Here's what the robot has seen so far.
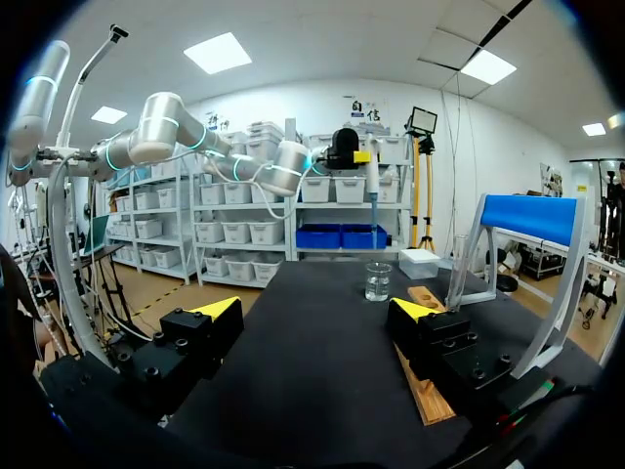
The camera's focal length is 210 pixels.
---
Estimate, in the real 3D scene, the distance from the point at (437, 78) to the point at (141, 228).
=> roughly 4.57 metres
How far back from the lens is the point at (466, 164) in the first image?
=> roughly 2.17 metres
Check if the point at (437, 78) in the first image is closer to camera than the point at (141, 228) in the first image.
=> yes
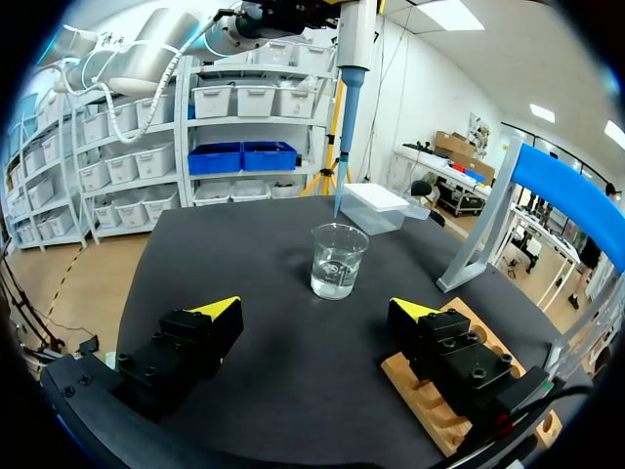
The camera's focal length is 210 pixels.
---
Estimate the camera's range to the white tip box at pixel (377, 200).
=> roughly 0.41 metres
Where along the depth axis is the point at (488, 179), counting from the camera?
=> roughly 2.36 metres
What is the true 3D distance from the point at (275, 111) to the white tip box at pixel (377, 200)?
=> roughly 1.38 metres
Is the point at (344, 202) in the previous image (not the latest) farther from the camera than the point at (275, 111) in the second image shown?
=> yes
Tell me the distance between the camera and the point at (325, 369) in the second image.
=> roughly 0.17 metres
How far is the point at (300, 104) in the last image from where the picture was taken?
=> roughly 1.34 metres
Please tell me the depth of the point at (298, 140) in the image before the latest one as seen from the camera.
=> roughly 2.16 metres
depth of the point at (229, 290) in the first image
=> roughly 2.10 metres
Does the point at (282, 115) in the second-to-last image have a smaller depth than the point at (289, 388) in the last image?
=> no
